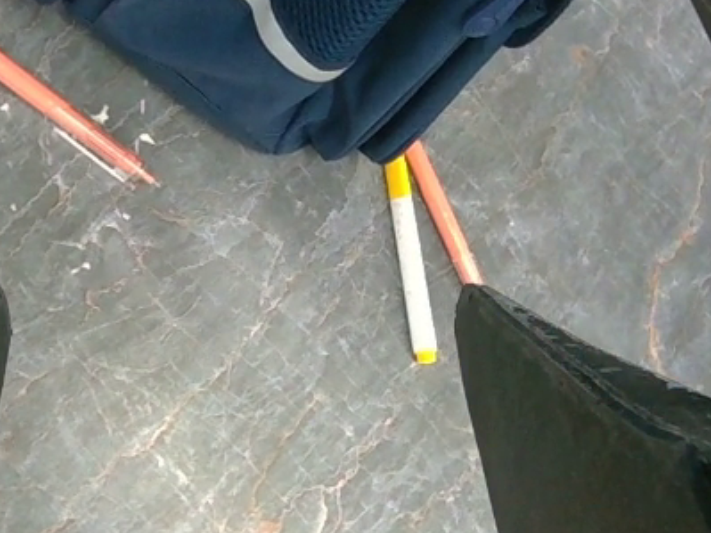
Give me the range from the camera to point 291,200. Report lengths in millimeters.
It's 414 millimeters away.
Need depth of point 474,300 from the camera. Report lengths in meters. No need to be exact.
The camera is 0.14 meters from point 474,300.
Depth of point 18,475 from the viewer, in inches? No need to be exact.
It's 12 inches away.
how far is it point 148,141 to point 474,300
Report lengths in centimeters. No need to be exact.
I get 27 centimeters.
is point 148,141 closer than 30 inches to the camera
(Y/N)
Y
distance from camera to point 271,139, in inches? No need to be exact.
15 inches.
